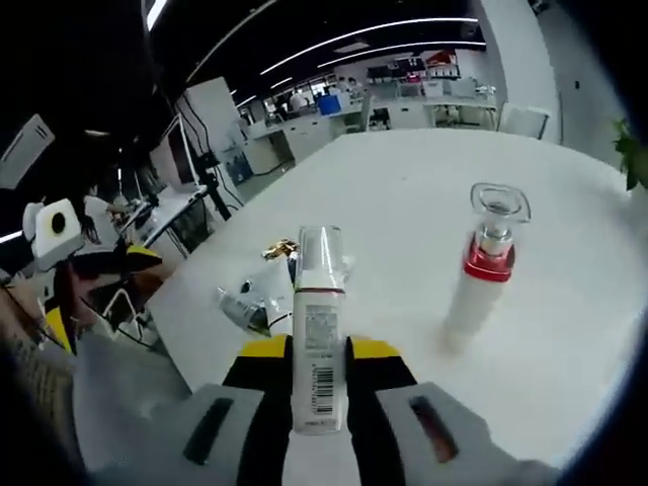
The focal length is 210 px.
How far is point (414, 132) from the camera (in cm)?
83.1
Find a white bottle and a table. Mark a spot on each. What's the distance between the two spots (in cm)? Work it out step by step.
White bottle: at (319, 334), depth ~ 10.1 cm
Table: at (405, 192), depth ~ 44.3 cm
Difference across the image ~ 24.7 cm
Depth difference = 44.3 - 10.1 = 34.2 cm
Total distance = sqrt(difference across the image**2 + depth difference**2) = sqrt(24.7**2 + 34.2**2) = 42.2 cm
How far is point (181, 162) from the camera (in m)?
0.551
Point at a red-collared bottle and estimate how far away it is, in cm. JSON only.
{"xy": [486, 268], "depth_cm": 10.4}
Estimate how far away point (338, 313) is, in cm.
10.8
